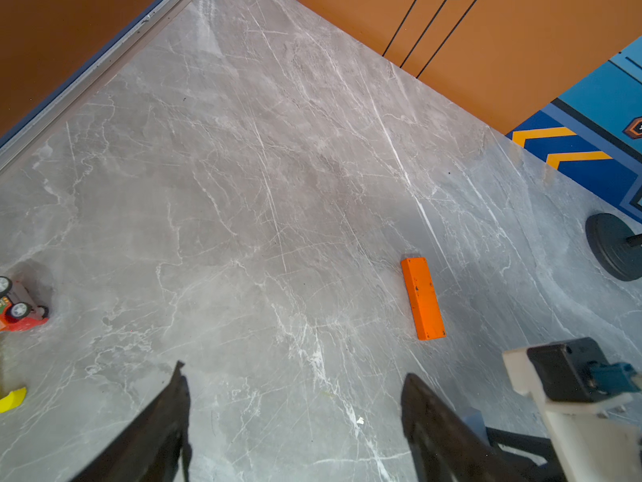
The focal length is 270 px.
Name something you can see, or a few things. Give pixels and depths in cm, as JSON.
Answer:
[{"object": "orange block", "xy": [421, 298], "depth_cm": 33.1}, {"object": "red toy car", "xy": [2, 306], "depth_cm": 17.8}]

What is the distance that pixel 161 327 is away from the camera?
0.235 m

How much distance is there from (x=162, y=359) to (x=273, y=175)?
21.5 centimetres

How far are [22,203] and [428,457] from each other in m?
0.350

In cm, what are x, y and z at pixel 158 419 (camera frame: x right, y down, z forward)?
(-4.4, 4.5, 6.9)

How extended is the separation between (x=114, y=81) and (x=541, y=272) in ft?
2.082

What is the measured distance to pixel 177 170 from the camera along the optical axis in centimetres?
28.6

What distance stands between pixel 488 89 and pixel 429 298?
0.383 m

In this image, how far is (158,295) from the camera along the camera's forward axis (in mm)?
242

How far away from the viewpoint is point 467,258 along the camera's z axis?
15.64 inches

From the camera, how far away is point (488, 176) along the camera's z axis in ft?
1.556

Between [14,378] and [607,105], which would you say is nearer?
[14,378]

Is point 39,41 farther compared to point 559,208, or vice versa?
point 559,208

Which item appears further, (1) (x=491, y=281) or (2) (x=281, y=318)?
(1) (x=491, y=281)

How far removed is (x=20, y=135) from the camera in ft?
0.782

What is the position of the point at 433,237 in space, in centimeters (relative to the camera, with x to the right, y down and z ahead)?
(15.2, -0.5, 38.7)

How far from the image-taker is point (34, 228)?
0.222 meters

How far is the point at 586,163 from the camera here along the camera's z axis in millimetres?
543
